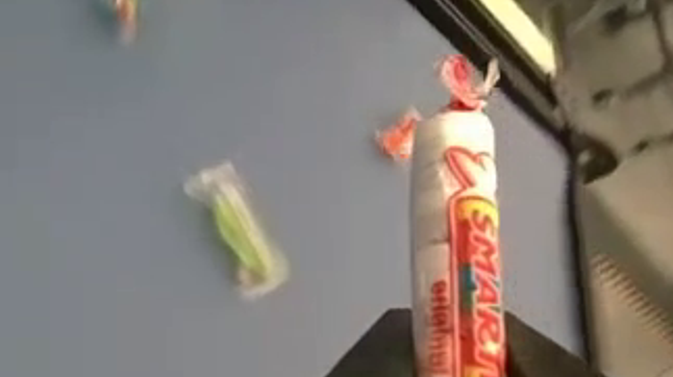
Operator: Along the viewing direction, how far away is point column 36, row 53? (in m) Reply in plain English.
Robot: The estimated depth of point column 36, row 53 from the camera is 0.320 m.
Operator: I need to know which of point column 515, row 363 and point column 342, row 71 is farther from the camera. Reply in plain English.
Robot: Between point column 515, row 363 and point column 342, row 71, the more distant from the lens is point column 342, row 71.
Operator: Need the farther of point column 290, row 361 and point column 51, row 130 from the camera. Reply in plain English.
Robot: Of point column 290, row 361 and point column 51, row 130, the more remote from the camera is point column 290, row 361.
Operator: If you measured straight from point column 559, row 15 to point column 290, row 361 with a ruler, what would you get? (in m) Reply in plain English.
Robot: The distance from point column 559, row 15 to point column 290, row 361 is 3.740 m.
